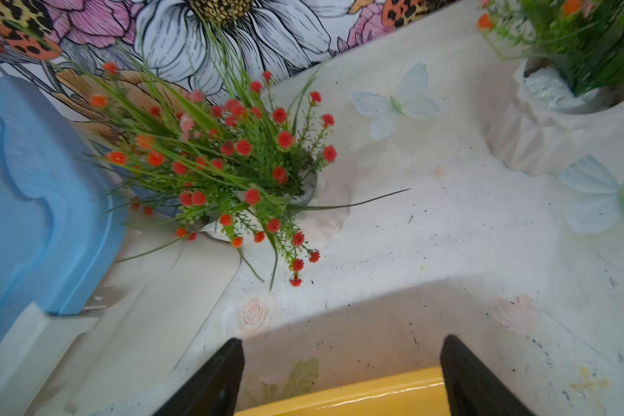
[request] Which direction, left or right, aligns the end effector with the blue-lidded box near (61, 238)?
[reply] Left.
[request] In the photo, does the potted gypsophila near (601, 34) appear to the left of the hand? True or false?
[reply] False.
